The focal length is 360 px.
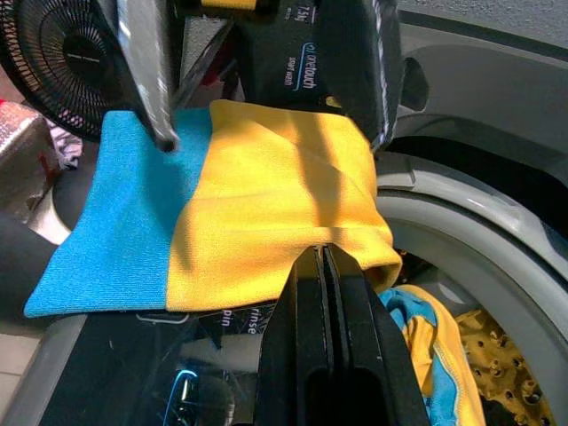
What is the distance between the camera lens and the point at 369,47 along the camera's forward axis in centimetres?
8.2

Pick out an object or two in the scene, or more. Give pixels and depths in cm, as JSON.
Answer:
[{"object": "yellow cloth", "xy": [274, 213], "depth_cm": 12.5}]

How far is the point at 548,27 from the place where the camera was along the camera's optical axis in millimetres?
248

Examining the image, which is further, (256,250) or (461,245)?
(461,245)

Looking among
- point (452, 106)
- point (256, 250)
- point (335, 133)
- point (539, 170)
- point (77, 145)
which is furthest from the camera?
point (77, 145)

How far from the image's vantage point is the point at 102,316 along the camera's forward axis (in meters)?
0.132

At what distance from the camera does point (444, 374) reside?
0.301m

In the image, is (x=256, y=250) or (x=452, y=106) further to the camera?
(x=452, y=106)

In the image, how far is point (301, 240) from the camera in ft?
0.393

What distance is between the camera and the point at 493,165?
0.321 m

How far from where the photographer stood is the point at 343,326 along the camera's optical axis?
0.238ft

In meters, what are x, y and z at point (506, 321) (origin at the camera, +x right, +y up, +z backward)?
(0.238, -0.125, -0.387)

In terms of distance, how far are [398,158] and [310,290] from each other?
268mm

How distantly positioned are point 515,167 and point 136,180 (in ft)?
1.035

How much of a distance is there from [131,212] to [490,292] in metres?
0.383

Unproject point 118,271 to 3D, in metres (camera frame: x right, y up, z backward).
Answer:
(-0.058, -0.022, -0.122)

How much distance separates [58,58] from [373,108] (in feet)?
2.362

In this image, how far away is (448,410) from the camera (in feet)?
0.927
